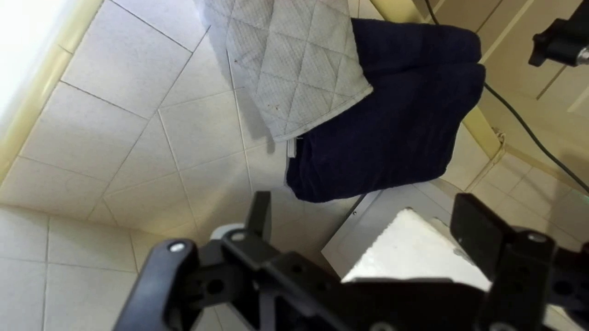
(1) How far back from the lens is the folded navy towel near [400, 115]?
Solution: 52.7 cm
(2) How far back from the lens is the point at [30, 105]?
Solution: 38.7 cm
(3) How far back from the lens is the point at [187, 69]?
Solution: 44.2 cm
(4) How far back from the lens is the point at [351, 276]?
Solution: 23.3 cm
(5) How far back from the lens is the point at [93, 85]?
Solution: 40.0 cm
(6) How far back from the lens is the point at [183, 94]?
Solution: 45.7 cm
